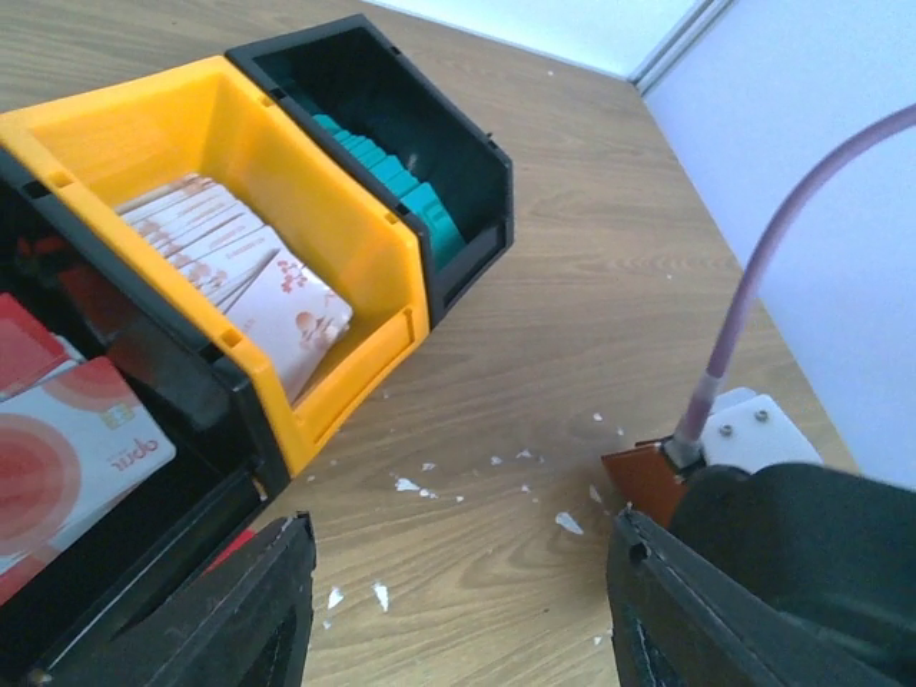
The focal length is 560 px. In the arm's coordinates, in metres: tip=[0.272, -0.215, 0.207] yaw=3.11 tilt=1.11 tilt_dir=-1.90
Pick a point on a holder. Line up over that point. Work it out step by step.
Holder: at (647, 480)
Spot straight below the gripper: (229, 650)
Error right in the picture ~ 0.220 m
Error up in the picture ~ 0.098 m
Picture right, in the arm's axes = (cos(yaw), sin(yaw)) = (cos(3.11), sin(3.11)) = (-1.000, 0.032)
Picture up, in the arm's axes = (-sin(yaw), cos(yaw)) = (-0.032, -1.000)
Move = error right * picture right + error up * picture up = 0.220 * (-1.000, 0.032) + 0.098 * (-0.032, -1.000) = (-0.223, -0.091) m
New position = tip + move = (0.272, -0.215) + (-0.223, -0.091) = (0.049, -0.306) m
Distance to move = sqrt((-0.223)**2 + (-0.091)**2) = 0.241 m
Lined up already (within 0.02 m)? 0.241 >= 0.02, so no
